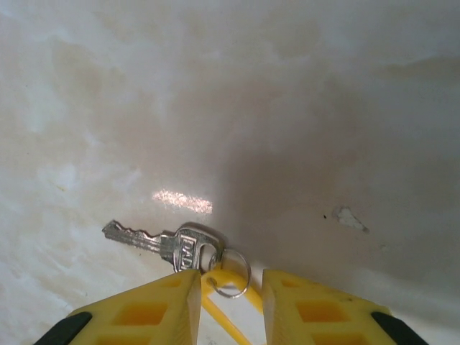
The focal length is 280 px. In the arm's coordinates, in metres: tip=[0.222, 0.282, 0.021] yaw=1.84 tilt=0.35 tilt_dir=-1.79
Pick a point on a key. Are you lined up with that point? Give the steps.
Key: pixel (180, 248)
Where the gripper would land: (242, 261)
Error right in the image ≈ -0.024 m
Error up in the image ≈ 0.002 m
Image right, in the arm's axes = (cos(yaw), sin(yaw)) = (cos(1.84), sin(1.84)) = (-0.266, 0.964)
Image up, in the arm's axes = (-sin(yaw), cos(yaw)) = (-0.964, -0.266)
Move = error right × image right + error up × image up = -0.024 × (-0.266, 0.964) + 0.002 × (-0.964, -0.266) = (0.004, -0.024) m
New position = tip + move = (0.222, 0.282) + (0.004, -0.024) = (0.226, 0.258) m
Length of the move = √(0.004² + (-0.024)²) = 0.024 m
Lined up (within 0.02 m)? 0.024 ≥ 0.02, so no
